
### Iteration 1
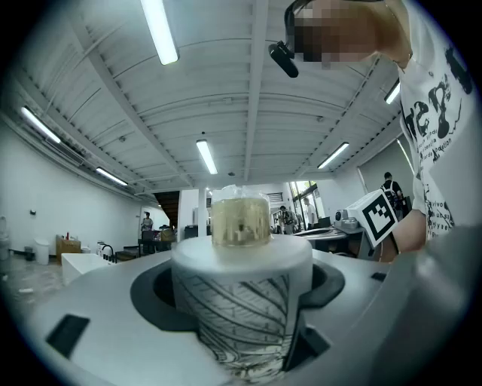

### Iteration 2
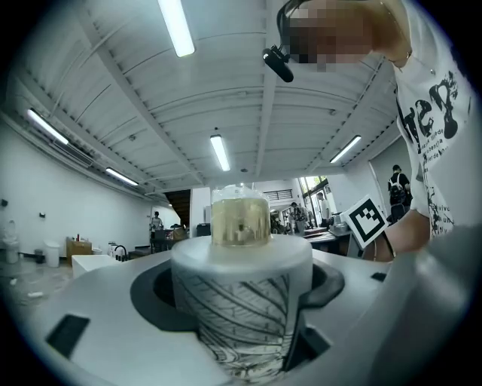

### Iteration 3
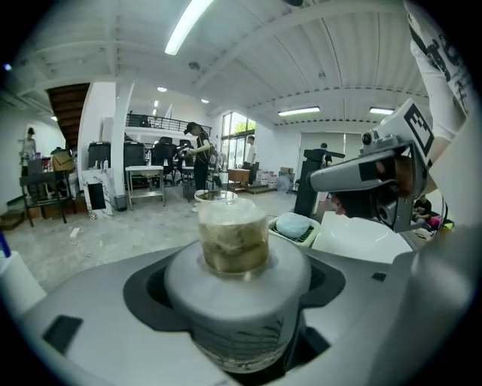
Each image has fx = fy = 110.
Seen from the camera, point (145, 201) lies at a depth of 2.34 metres.
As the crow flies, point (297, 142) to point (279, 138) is 1.08 metres.
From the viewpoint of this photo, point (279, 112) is 3.31 metres away.
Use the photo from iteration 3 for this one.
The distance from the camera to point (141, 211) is 1.87 metres.
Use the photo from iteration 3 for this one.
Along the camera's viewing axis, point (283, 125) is 5.29 metres out.
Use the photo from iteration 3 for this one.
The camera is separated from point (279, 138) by 5.64 metres.
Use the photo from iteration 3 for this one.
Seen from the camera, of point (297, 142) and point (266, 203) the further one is point (297, 142).
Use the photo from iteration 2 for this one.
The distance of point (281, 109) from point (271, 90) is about 0.60 metres.
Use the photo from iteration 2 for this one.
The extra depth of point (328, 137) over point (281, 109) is 0.72 metres.
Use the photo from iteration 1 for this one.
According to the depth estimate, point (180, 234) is 3.79 metres from the camera.
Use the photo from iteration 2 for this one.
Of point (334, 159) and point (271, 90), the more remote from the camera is point (334, 159).
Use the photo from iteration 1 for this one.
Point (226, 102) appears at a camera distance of 1.61 metres.
